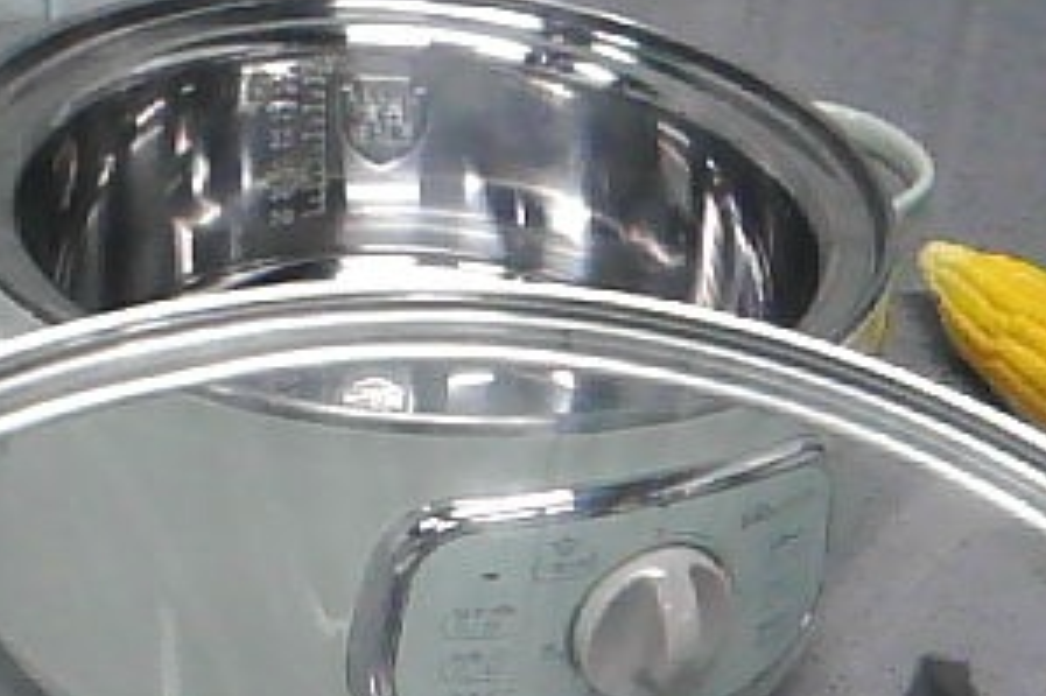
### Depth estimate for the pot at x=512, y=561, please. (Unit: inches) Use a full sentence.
Along the camera's viewing axis, the pot at x=512, y=561 is 13.9 inches out.

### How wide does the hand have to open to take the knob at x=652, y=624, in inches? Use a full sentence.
A grasp on the knob at x=652, y=624 requires a jaw opening of about 1.5 inches.

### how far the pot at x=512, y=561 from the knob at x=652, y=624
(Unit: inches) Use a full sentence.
The straight-line distance between the pot at x=512, y=561 and the knob at x=652, y=624 is 1.4 inches.

